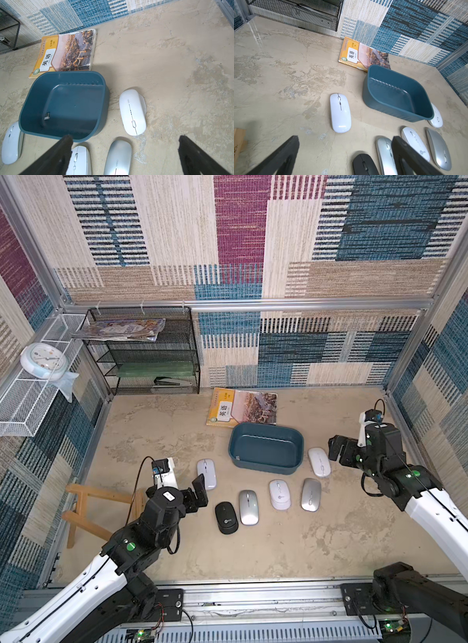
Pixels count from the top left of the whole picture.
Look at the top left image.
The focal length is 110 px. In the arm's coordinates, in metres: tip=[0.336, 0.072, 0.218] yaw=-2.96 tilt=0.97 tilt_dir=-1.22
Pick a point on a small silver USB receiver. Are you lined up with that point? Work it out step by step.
Small silver USB receiver: at (47, 116)
Where the gripper would land if lowered straight down: (145, 143)
Offset right in the picture ≈ -0.311 m
Offset up in the picture ≈ 0.069 m
Picture right, in the arm's axes = (cos(yaw), sin(yaw)) = (cos(-2.96), sin(-2.96)) = (-0.984, -0.181)
Picture up, in the arm's axes = (-sin(yaw), cos(yaw)) = (0.181, -0.984)
Move = offset right · picture right + offset up · picture up = -0.311 · (-0.984, -0.181) + 0.069 · (0.181, -0.984) = (0.319, -0.012) m
Goal = tip + move = (0.336, 0.072) + (0.319, -0.012) = (0.655, 0.060) m
Length of the move = √(0.319² + (-0.012)²) = 0.319 m
Lined up (within 0.02 m)? 0.319 ≥ 0.02, so no
